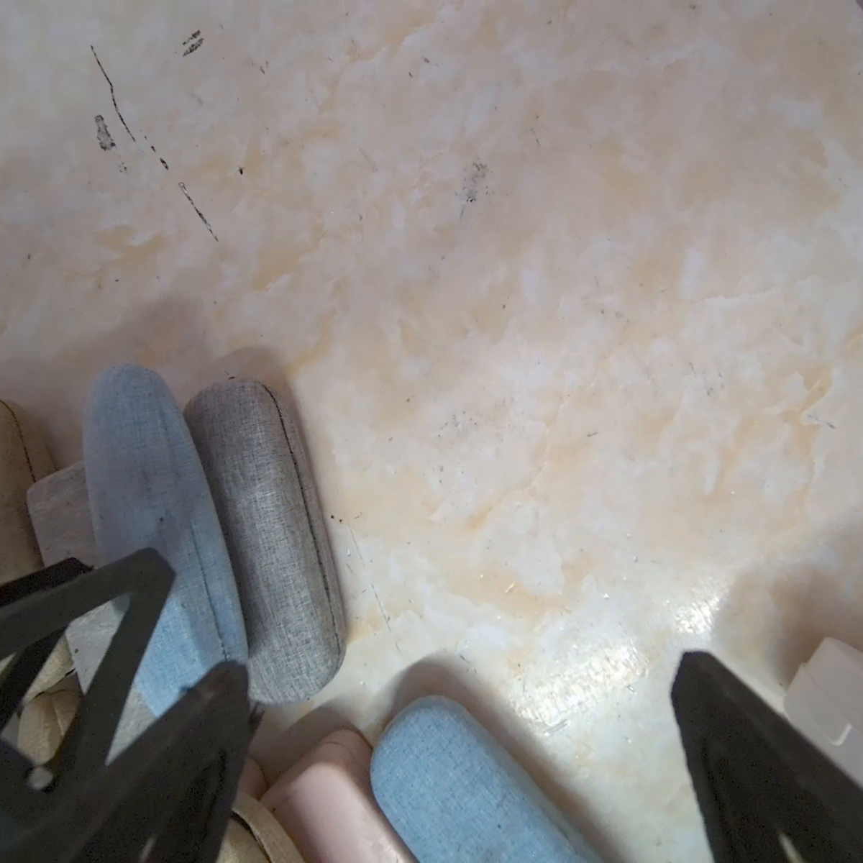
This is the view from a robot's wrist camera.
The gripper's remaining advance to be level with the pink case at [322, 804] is 8 cm.
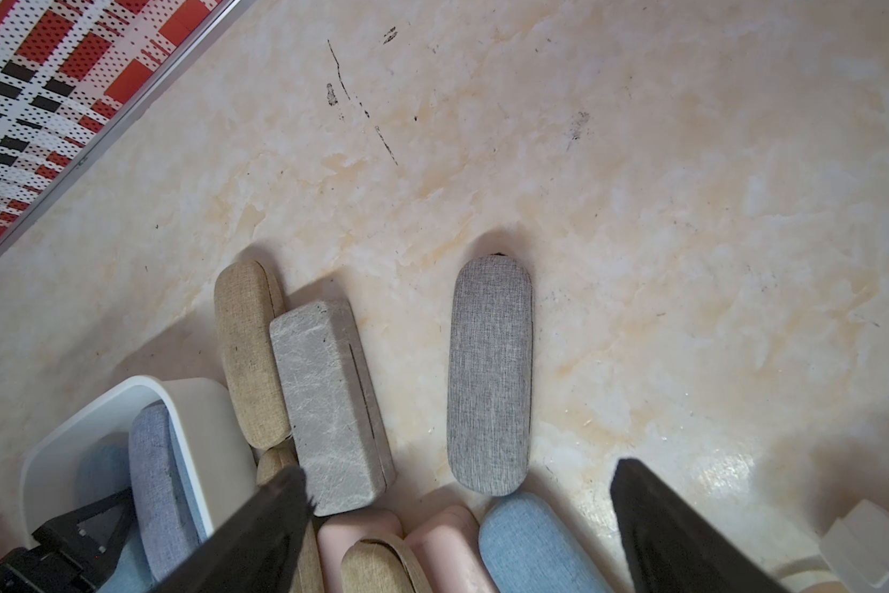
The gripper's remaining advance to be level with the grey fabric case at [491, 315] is 16 cm.
